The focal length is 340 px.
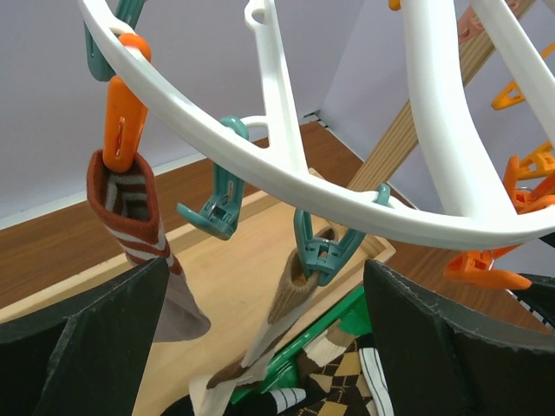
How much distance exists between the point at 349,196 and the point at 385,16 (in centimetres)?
76.8

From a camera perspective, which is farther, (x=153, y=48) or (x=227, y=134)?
(x=153, y=48)

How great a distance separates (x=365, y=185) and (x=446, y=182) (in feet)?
1.45

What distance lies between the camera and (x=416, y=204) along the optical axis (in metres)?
0.84

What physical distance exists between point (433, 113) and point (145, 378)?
45.0cm

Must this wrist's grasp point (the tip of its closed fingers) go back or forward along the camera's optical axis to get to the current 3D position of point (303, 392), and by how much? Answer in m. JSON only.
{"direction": "forward", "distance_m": 0.278}

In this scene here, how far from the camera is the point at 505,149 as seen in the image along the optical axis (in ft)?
2.13

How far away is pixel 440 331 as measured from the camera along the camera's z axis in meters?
0.08

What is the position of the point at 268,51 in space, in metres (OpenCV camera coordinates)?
(-0.006, -0.068, 0.143)

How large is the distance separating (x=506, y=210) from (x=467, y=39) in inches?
13.06

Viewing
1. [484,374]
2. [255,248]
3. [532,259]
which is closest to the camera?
[484,374]

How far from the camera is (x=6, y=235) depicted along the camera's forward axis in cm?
50.2

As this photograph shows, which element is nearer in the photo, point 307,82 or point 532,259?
point 532,259

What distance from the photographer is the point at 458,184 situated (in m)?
0.14

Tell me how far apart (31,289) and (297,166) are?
511 millimetres

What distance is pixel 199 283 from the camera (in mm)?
527

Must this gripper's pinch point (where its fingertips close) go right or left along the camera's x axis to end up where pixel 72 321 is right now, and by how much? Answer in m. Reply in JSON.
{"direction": "left", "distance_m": 0.043}

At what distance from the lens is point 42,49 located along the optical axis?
1.359 ft

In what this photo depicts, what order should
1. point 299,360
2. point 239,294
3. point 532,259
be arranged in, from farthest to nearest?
point 532,259
point 239,294
point 299,360

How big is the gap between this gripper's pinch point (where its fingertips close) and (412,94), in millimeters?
107

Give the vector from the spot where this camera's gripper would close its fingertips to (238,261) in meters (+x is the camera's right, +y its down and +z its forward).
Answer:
(-0.068, 0.061, 0.422)

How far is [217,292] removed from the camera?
1.725ft

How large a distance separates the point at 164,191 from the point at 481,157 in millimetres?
573

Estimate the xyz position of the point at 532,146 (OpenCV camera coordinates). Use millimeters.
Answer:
(459, -119, 614)

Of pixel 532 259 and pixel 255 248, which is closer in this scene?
pixel 255 248

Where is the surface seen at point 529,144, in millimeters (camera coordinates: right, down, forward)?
(456, -123, 618)

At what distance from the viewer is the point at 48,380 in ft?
0.24
